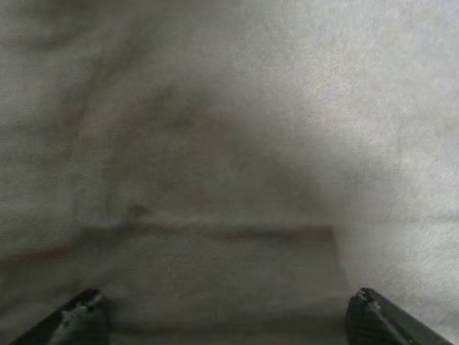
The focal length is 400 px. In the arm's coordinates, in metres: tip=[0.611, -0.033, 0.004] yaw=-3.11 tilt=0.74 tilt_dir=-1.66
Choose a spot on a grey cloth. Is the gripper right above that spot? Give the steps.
Grey cloth: at (224, 134)
Where the gripper would land: (222, 307)
Offset right in the picture ≈ 0.001 m
Offset up in the picture ≈ 0.048 m
Picture right, in the arm's axes = (cos(yaw), sin(yaw)) = (cos(-3.11), sin(-3.11)) = (-1.000, -0.032)
Picture up, in the arm's axes = (-sin(yaw), cos(yaw)) = (0.032, -1.000)
Move = offset right * picture right + offset up * picture up = 0.001 * (-1.000, -0.032) + 0.048 * (0.032, -1.000) = (0.001, -0.048) m
Target = tip + move = (0.611, -0.033) + (0.001, -0.048) = (0.612, -0.081) m
Distance to move = sqrt(0.001^2 + (-0.048)^2) = 0.048 m
Lined up (within 0.02 m)? 0.048 >= 0.02, so no
